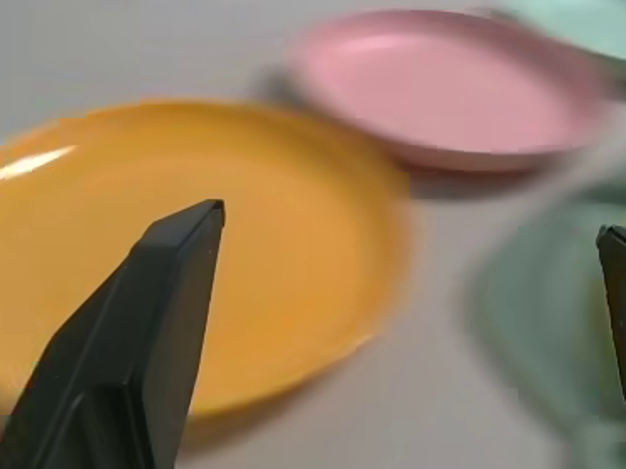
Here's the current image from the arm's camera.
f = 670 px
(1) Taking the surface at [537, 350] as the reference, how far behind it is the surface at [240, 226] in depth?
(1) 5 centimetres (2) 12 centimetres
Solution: (1) 5 centimetres
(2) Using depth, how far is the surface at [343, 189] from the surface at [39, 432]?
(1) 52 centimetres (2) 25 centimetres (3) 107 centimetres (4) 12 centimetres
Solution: (2) 25 centimetres
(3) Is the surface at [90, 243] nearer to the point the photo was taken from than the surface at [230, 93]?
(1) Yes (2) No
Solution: (1) Yes
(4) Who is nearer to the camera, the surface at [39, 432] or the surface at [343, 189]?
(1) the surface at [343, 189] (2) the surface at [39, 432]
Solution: (2) the surface at [39, 432]
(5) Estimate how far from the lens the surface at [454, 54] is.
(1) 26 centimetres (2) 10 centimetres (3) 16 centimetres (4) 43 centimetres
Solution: (4) 43 centimetres
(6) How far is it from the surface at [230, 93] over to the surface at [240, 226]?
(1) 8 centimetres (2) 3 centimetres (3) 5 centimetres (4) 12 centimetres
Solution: (4) 12 centimetres
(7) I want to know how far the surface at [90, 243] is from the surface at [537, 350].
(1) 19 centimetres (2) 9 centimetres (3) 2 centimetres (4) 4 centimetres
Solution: (1) 19 centimetres
